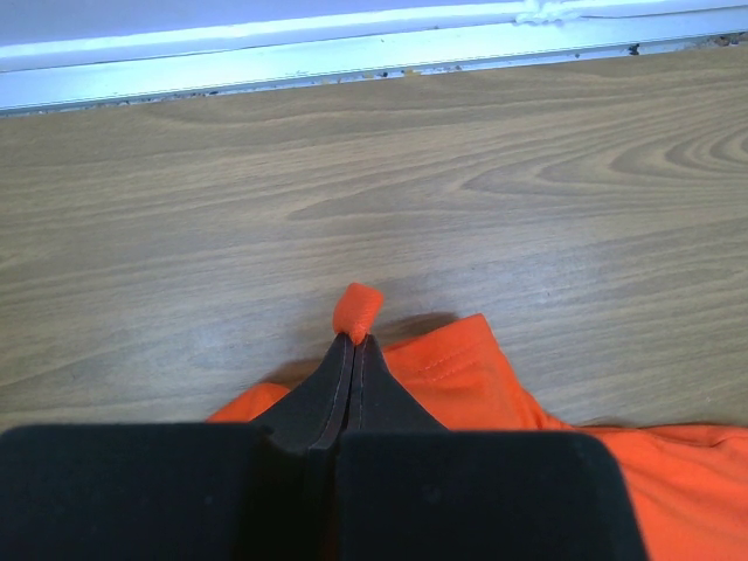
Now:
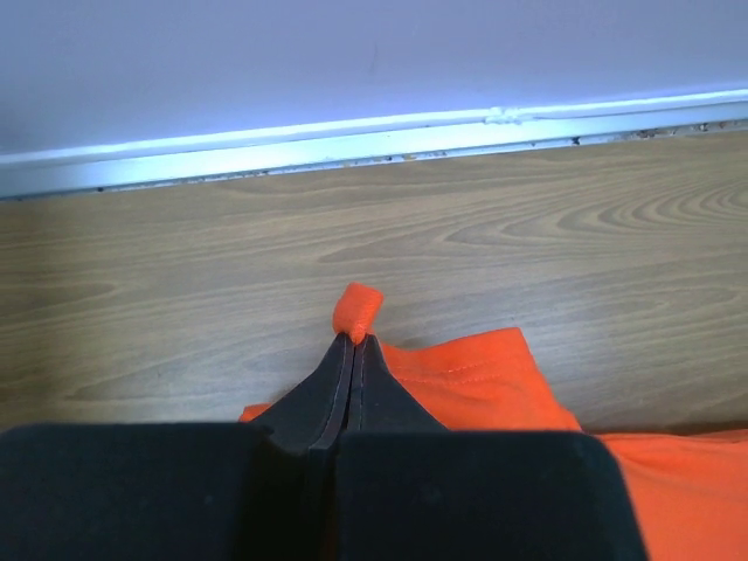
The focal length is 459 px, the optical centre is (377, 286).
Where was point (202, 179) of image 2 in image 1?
[125, 102]
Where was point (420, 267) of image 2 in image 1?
[426, 225]
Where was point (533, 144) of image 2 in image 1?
[577, 54]
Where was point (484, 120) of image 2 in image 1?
[514, 20]
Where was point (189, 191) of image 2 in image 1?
[102, 119]
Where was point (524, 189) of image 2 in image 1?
[568, 117]
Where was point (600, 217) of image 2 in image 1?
[668, 156]
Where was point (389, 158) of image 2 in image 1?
[384, 73]
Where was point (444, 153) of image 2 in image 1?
[458, 66]
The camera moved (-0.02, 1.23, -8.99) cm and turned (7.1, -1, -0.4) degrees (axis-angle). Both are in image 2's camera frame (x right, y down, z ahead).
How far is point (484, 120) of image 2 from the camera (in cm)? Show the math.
In image 1: (514, 20)
Lens distortion: small
With the camera's turn undone = (514, 20) rotated by (-7.1, 1, 0.4) degrees = (516, 91)
Disparity in x = 516 − 484 = 32 px
Pixels from centre = 516 − 377 = 139 px
Depth = (focal length × move right − pixels from centre × move ahead) / disparity = (459 × (-0.02) − 139 × (-8.99)) / 32 = (-9.18 − (-1249.61)) / 32 = 1240.43 / 32 = 38.8 cm
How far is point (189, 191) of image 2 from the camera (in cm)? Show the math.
In image 1: (102, 119)
Lens distortion: small
With the camera's turn undone = (102, 119) rotated by (-7.1, 1, 0.4) degrees = (123, 180)
Disparity in x = 123 − 189 = -66 px
Pixels from centre = 123 − 377 = -254 px
Depth = (focal length × move right − pixels from centre × move ahead) / disparity = (459 × (-0.02) − (-254) × (-8.99)) / (-66) = (-9.18 − 2283.46) / (-66) = -2292.64 / (-66) = 34.7 cm
